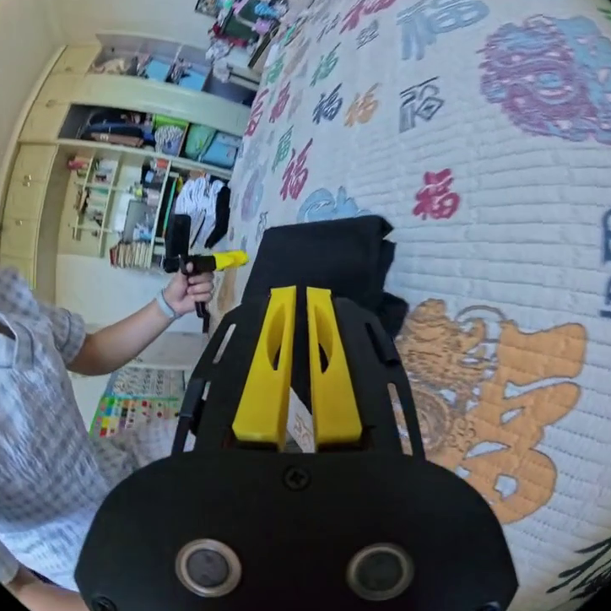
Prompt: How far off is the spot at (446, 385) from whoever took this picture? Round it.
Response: Somewhere near 6 in.

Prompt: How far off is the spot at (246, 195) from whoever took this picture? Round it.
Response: Somewhere near 24 in.

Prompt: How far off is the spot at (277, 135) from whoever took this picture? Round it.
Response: Somewhere near 19 in.

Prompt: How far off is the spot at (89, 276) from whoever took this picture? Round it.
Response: Somewhere near 78 in.

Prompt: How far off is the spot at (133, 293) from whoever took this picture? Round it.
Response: Somewhere near 89 in.

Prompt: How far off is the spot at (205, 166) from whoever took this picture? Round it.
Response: Somewhere near 76 in.

